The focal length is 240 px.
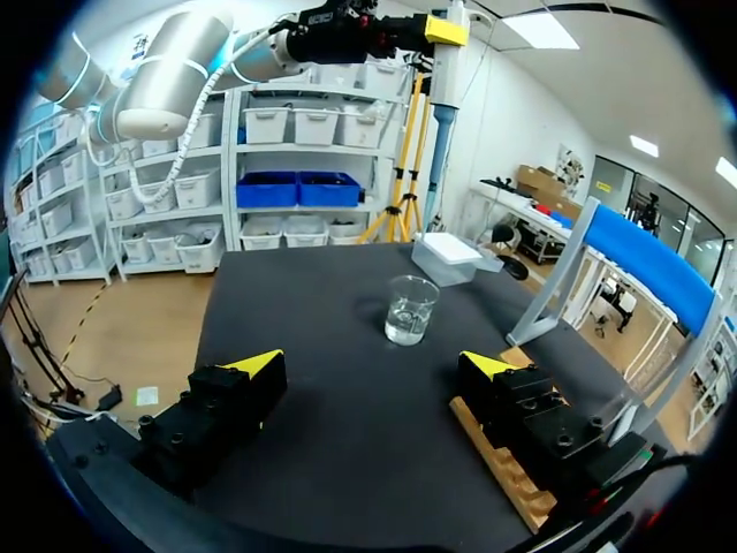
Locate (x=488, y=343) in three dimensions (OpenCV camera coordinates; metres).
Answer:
(0.189, 0.122, 0.353)

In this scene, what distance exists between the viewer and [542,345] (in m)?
0.36

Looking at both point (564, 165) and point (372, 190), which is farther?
point (564, 165)

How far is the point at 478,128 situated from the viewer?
2.27m

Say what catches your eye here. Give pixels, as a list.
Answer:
- beaker (412,309)

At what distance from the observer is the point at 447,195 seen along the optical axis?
259.1cm

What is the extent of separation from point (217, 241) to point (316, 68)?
4.599ft

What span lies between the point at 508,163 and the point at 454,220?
1170mm

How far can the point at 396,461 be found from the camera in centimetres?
18.7

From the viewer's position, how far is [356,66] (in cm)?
121.0

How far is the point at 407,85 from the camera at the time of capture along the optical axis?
1337 mm

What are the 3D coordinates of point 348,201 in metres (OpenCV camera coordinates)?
(-0.174, -0.475, 1.640)

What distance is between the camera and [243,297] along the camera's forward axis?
36.9cm

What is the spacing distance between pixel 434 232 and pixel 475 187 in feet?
2.24

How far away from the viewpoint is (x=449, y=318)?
40.2cm

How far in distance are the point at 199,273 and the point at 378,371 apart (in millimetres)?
1891

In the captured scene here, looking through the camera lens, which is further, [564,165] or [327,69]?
[564,165]

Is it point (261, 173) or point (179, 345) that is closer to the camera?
point (179, 345)
